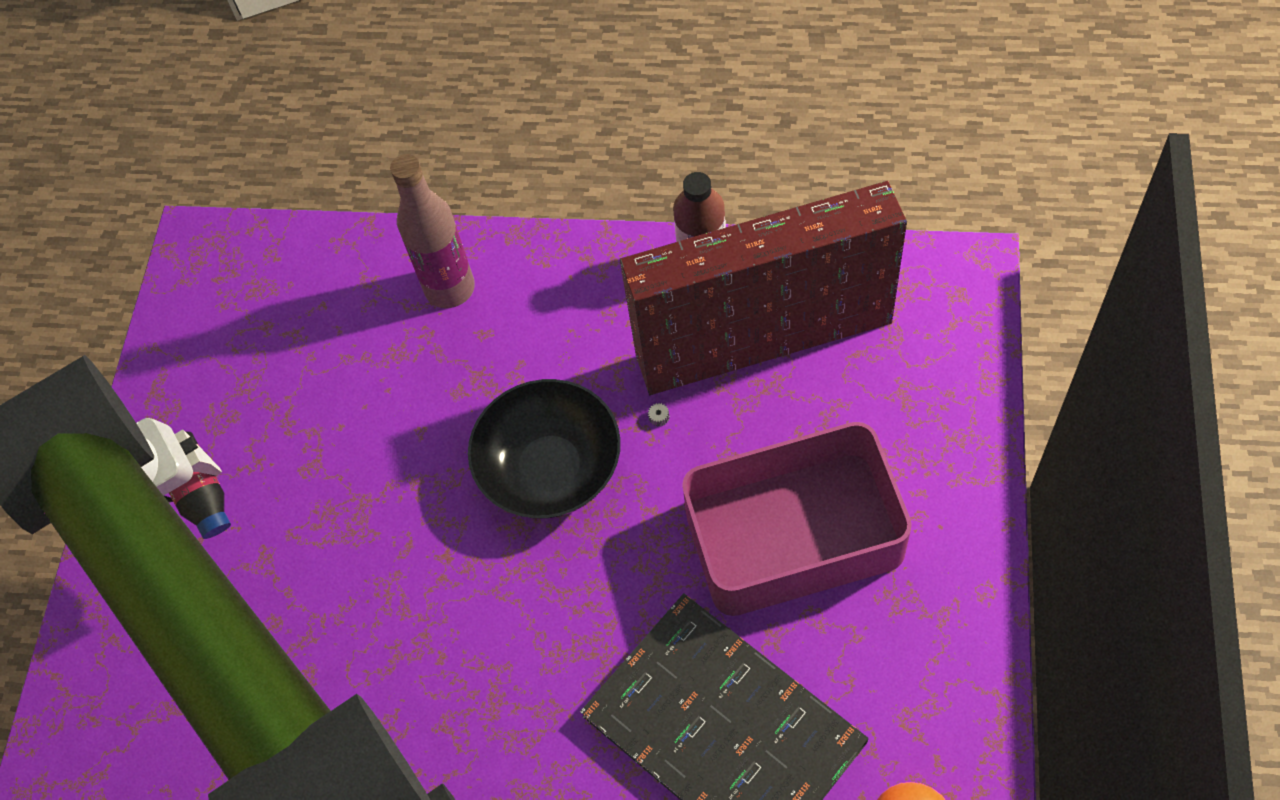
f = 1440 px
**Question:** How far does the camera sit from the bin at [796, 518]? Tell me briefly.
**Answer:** Its depth is about 1.50 m.

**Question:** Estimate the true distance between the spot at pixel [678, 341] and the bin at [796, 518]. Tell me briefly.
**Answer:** Approximately 0.22 m.

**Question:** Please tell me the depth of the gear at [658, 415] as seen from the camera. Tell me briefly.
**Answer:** Approximately 1.56 m.

